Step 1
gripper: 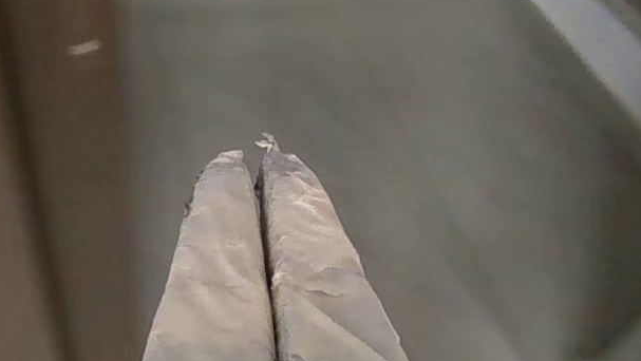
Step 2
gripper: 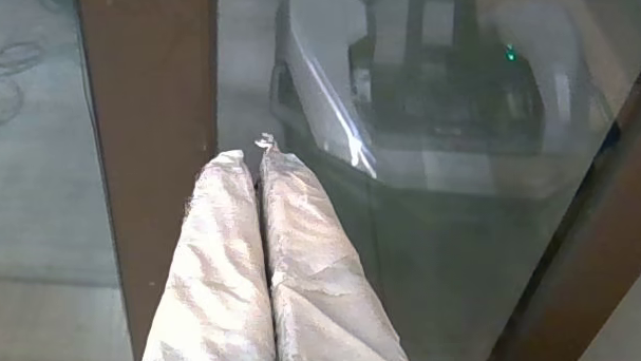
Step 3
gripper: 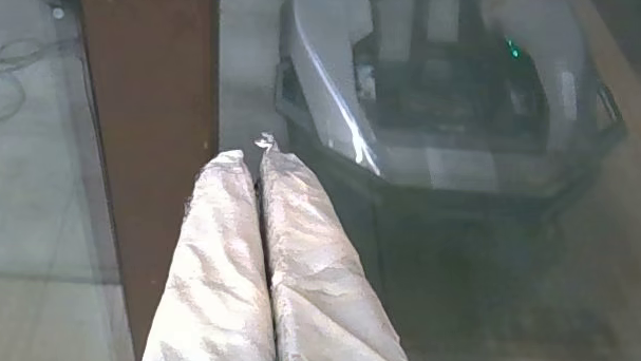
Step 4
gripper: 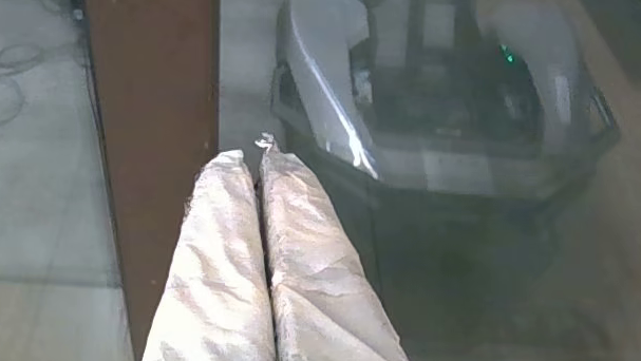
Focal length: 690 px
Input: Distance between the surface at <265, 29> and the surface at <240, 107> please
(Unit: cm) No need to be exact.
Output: 8
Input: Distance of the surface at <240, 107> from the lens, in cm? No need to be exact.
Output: 59
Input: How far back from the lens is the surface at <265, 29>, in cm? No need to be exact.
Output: 54
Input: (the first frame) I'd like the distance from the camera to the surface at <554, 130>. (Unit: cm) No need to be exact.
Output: 207
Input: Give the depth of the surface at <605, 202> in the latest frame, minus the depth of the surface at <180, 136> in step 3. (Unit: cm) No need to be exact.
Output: 21
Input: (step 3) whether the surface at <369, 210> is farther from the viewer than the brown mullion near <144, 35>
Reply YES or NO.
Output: YES
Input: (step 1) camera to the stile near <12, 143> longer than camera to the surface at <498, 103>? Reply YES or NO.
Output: NO
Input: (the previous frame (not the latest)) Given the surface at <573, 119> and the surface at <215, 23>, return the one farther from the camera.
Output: surface at <573, 119>
